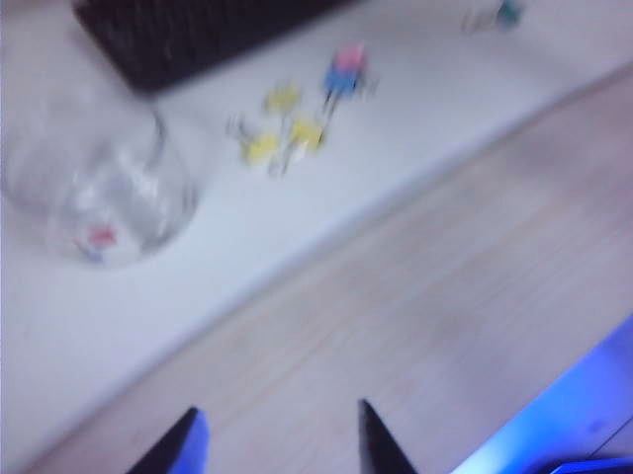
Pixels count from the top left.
- find the forward offset of the yellow clip seen at [307, 132] from the fingertips along the tool axis
(Unit: mm) Answer in JSON.
- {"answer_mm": 268}
